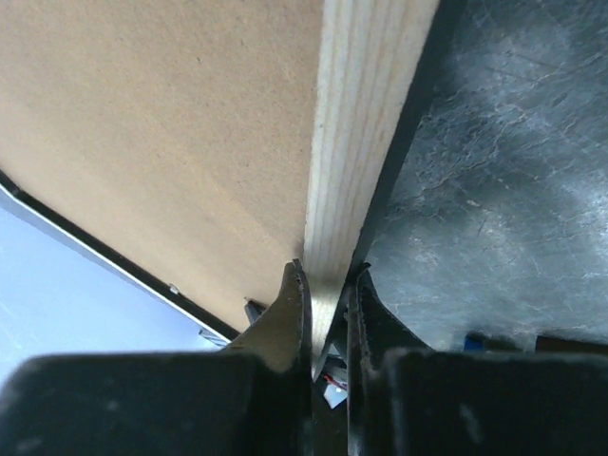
Q1. What's the straight distance from pixel (351, 134) over to pixel (552, 18), in cm?
A1. 6 cm

Q2. What margin of depth does pixel (90, 19) have over pixel (351, 134), in cm?
A2. 3 cm

Q3. Let me check the distance from pixel (237, 148) to pixel (90, 19). Answer in cm.
A3. 6 cm

Q4. So how far away from us is pixel (237, 148) in this picture, in cm?
A4. 15 cm

